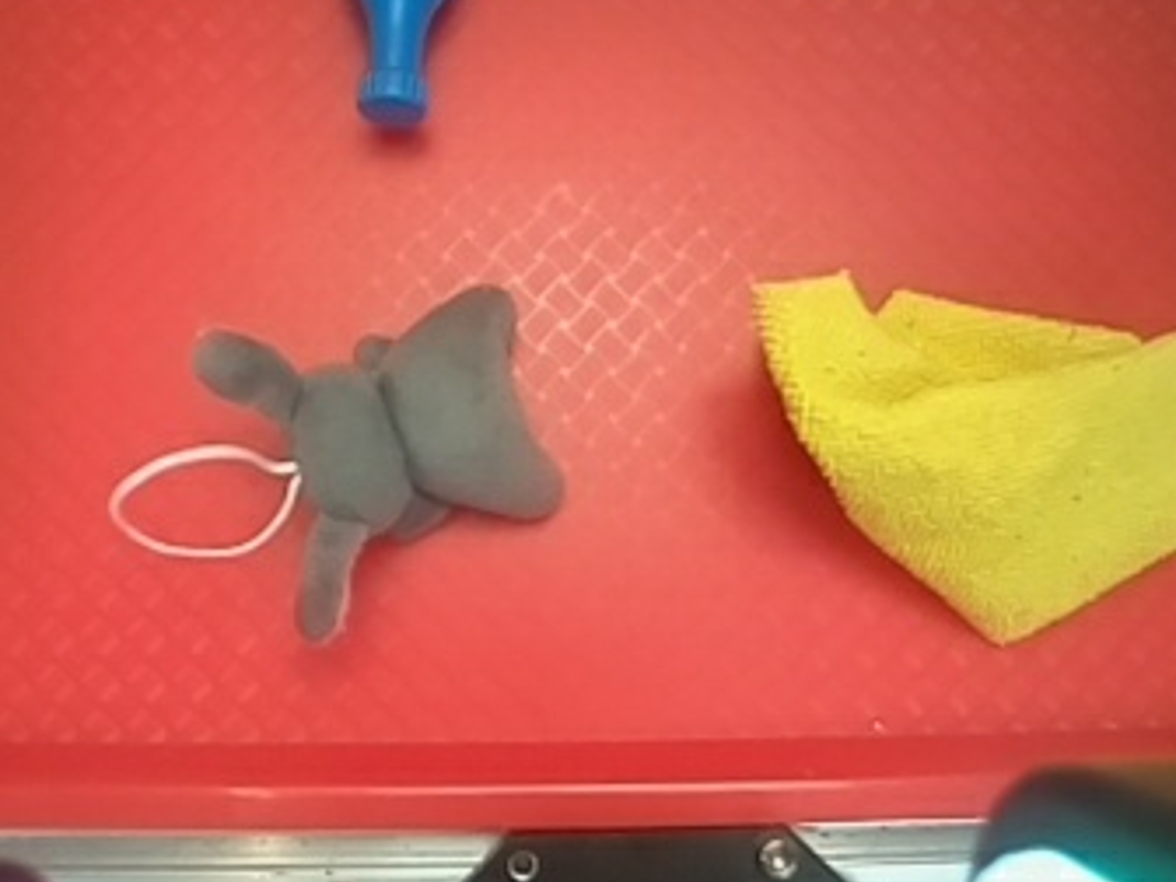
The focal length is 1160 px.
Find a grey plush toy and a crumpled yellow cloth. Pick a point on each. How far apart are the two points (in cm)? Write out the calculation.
Grey plush toy: at (386, 439), depth ~ 25.9 cm
Crumpled yellow cloth: at (1002, 442), depth ~ 23.9 cm
Gap across the image ~ 13.1 cm
Depth gap = 25.9 - 23.9 = 2.0 cm
Total distance = sqrt(gap across the image**2 + depth gap**2) = sqrt(13.1**2 + 2.0**2) = 13.3 cm
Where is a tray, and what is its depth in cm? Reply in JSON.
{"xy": [19, 691], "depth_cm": 28.1}
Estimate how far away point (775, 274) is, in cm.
28.7
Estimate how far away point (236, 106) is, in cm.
28.9
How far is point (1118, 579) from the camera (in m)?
0.27
